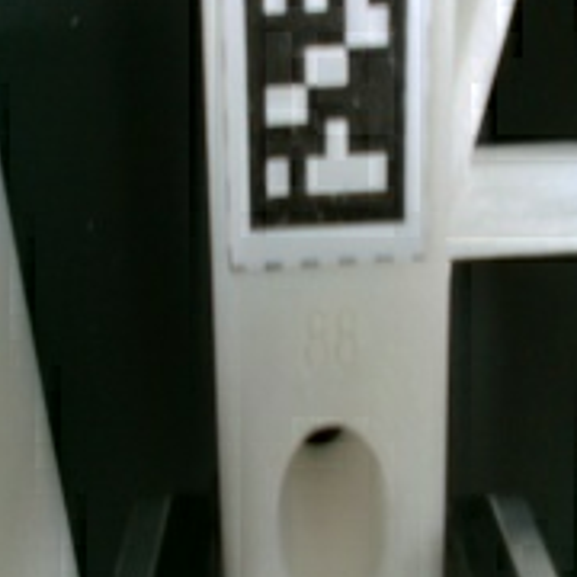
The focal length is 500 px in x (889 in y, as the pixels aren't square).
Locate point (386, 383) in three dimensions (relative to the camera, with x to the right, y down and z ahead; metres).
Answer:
(0.012, 0.007, 0.062)

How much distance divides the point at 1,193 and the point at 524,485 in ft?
0.334

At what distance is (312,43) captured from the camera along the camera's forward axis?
6.0 centimetres

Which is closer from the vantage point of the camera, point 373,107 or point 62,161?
point 373,107

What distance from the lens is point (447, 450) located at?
3.87 inches

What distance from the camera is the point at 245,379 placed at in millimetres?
62

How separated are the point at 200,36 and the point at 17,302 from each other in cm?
4.3

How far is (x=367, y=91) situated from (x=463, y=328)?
45mm

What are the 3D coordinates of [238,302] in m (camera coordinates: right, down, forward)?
(-0.006, 0.001, 0.060)

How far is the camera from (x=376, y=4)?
59mm

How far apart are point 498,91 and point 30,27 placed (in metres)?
0.081

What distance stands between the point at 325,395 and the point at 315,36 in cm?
2.5

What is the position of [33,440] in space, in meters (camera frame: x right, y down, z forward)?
(-0.046, 0.016, 0.094)

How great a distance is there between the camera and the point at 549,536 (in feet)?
0.333

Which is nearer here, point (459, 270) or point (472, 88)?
point (472, 88)

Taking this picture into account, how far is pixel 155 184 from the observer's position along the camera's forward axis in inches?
3.56

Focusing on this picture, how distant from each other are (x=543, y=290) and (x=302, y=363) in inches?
2.21

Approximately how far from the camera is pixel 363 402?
0.205 feet

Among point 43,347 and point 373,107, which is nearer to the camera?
point 373,107

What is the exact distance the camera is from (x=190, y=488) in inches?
3.89

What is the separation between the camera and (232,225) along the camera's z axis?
5.9 cm
